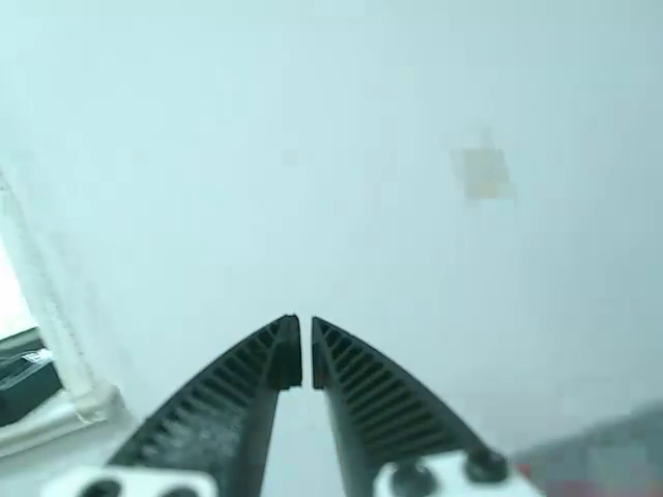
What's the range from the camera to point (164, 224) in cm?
48
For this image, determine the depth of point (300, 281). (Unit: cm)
51
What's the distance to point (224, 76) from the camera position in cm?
47
